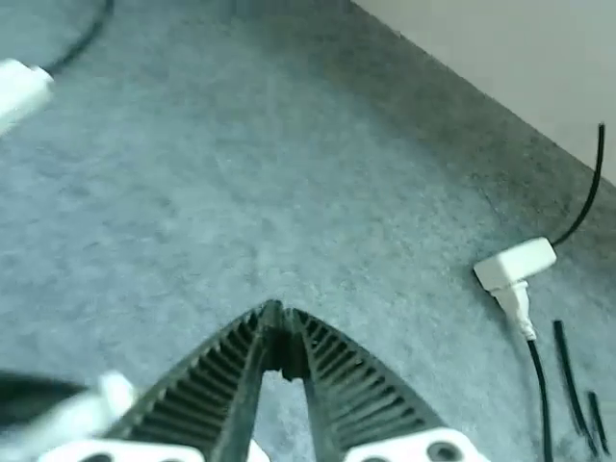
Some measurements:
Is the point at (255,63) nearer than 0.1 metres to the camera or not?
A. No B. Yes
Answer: A. No
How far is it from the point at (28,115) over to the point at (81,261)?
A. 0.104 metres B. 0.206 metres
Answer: A. 0.104 metres
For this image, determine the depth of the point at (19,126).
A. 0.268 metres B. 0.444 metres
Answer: A. 0.268 metres
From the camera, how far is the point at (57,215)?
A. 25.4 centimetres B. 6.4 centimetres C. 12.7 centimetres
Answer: A. 25.4 centimetres
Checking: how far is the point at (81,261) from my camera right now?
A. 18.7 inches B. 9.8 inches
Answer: B. 9.8 inches
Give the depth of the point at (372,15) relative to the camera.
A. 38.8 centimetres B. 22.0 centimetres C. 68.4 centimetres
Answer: A. 38.8 centimetres
